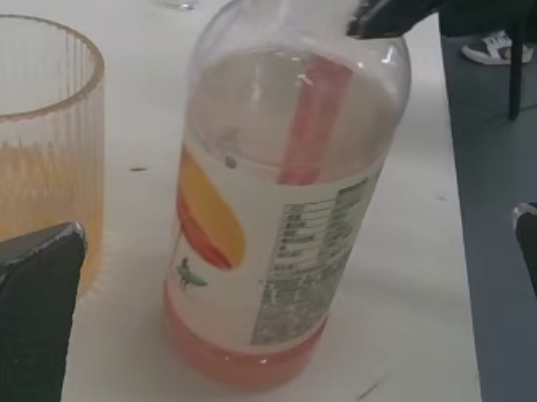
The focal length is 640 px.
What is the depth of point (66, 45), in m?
0.23
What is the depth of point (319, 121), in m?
0.17
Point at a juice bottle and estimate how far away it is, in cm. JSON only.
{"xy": [295, 108], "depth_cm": 16.8}
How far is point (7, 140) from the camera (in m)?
0.19
